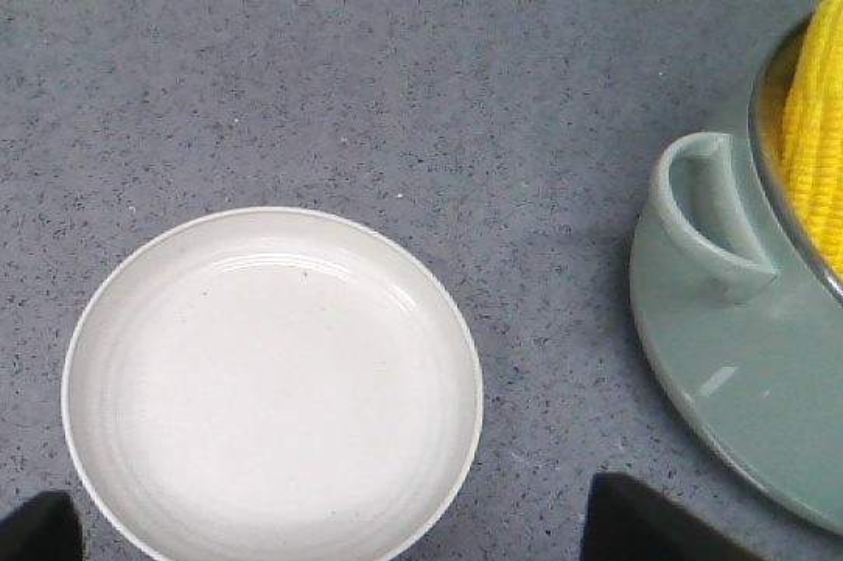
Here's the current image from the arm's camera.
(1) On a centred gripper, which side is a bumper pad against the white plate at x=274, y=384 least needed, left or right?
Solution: right
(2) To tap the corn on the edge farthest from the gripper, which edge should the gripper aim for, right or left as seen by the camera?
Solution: right
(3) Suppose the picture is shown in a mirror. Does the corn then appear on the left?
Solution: yes
